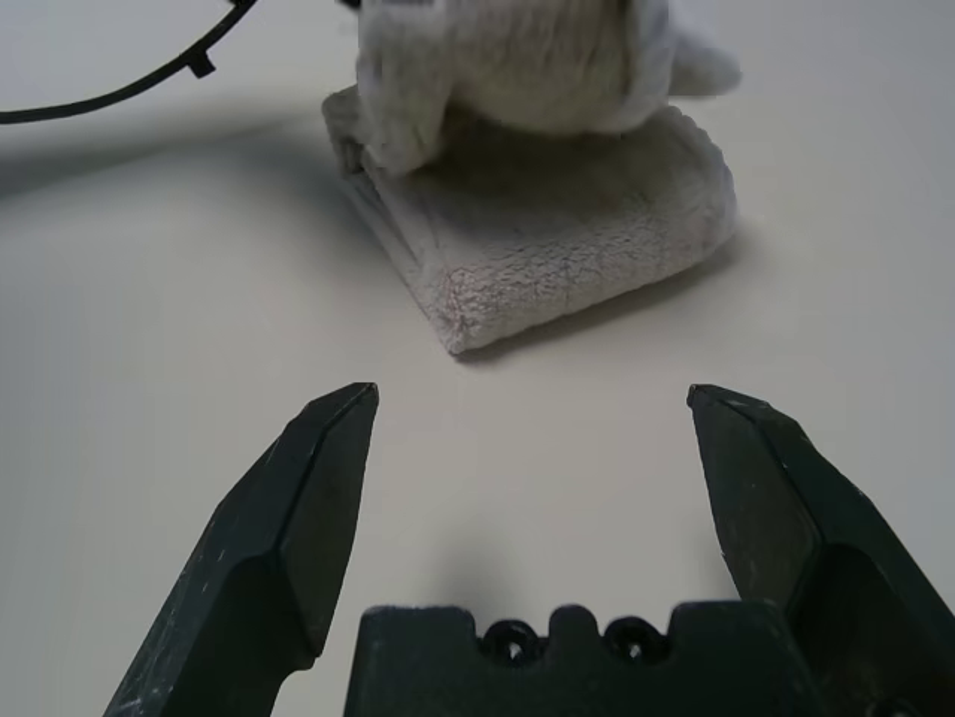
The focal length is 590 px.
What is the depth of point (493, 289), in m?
0.21
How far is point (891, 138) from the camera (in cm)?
31.9
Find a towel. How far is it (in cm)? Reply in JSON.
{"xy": [525, 230], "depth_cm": 21.9}
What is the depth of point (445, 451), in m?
0.18
